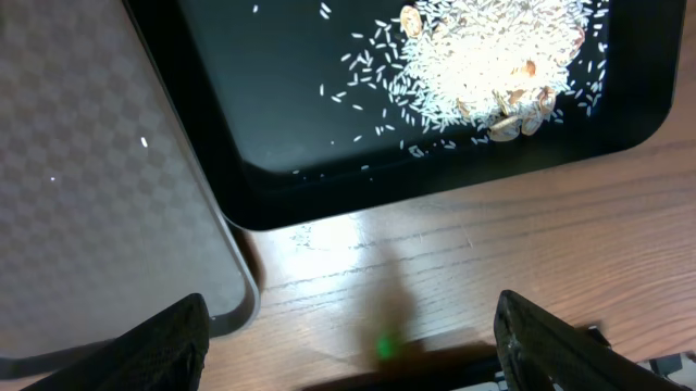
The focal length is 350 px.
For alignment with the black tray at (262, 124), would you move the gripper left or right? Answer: left
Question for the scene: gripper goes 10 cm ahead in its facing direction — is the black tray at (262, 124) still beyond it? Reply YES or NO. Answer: YES
